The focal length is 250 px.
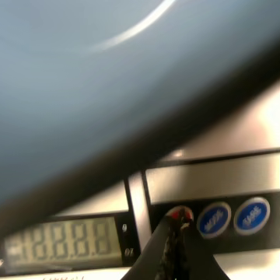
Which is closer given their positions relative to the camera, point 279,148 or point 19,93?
point 279,148

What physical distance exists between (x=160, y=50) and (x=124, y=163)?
0.162 feet

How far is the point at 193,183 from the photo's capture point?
0.304 feet

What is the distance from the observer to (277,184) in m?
0.084

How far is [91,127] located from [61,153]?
0.017m

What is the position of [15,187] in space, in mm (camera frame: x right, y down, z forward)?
(-54, 21, 119)

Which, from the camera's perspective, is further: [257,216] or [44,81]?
[44,81]

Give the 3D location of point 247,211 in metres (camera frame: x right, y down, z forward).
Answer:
(0.039, 0.026, 0.088)

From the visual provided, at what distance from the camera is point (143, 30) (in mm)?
109

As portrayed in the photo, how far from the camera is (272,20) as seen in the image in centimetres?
9.6

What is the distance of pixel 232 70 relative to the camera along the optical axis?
98mm

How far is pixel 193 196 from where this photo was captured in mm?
93

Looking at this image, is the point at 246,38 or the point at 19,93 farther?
the point at 19,93

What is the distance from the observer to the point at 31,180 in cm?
11.7

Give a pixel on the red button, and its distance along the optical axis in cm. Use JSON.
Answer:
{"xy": [180, 214], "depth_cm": 9.5}

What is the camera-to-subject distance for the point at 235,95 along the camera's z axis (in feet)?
0.301
